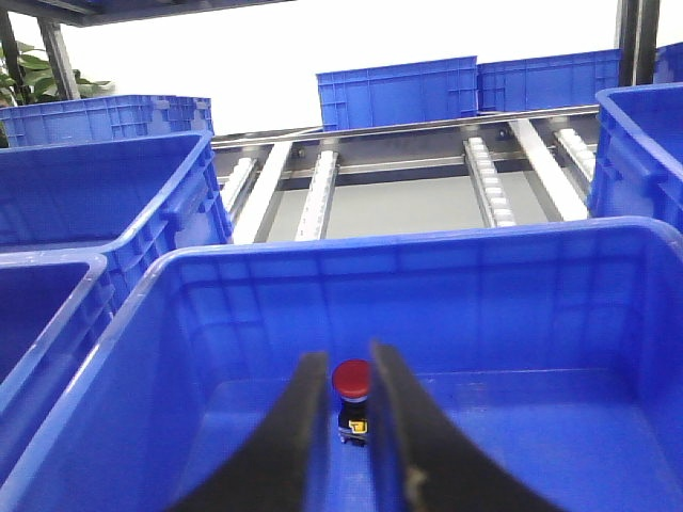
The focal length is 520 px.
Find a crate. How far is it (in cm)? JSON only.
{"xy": [434, 90], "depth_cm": 132.3}
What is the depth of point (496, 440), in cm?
44.4
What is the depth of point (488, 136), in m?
1.01
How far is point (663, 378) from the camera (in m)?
0.41
